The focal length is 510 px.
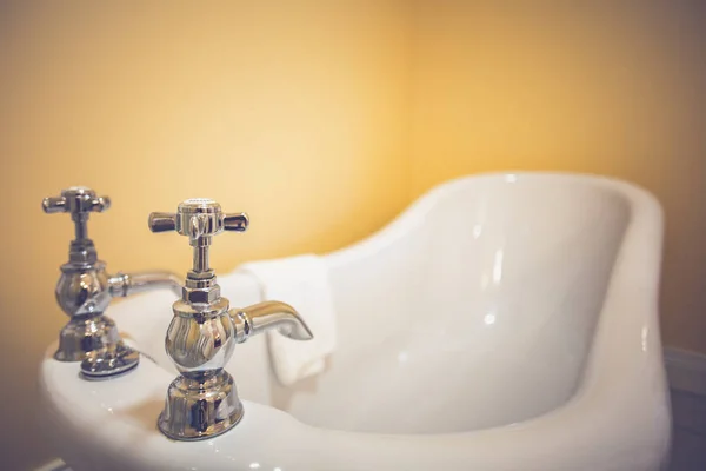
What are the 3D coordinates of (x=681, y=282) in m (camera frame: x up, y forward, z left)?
(-0.12, 1.30, -0.83)

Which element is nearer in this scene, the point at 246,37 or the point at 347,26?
the point at 246,37

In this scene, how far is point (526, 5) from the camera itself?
1.45 metres

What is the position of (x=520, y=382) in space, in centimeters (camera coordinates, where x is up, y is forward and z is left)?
(-33, 117, -38)

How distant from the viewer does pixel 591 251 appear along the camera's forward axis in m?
1.29

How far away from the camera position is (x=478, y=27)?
5.10 ft

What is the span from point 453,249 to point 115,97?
0.91 metres

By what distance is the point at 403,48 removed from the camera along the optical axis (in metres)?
1.65

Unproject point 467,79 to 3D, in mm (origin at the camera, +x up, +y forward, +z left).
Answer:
(484, 1594, -356)

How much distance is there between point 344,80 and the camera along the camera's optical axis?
1389mm

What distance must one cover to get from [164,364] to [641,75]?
1.29 metres

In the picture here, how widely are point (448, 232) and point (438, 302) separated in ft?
0.63

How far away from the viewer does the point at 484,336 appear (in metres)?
1.35

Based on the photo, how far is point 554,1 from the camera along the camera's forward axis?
1404mm

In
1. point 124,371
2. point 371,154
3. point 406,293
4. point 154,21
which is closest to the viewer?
point 124,371

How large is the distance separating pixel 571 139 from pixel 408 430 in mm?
918

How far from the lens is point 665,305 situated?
1324 mm

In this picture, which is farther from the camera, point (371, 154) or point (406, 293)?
point (371, 154)

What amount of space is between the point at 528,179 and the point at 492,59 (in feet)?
1.34

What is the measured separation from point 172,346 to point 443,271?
1047 mm

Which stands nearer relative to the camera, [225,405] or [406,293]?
[225,405]

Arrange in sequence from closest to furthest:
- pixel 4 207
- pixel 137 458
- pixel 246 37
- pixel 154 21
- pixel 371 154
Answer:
pixel 137 458, pixel 4 207, pixel 154 21, pixel 246 37, pixel 371 154

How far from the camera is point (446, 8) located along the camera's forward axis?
161 cm
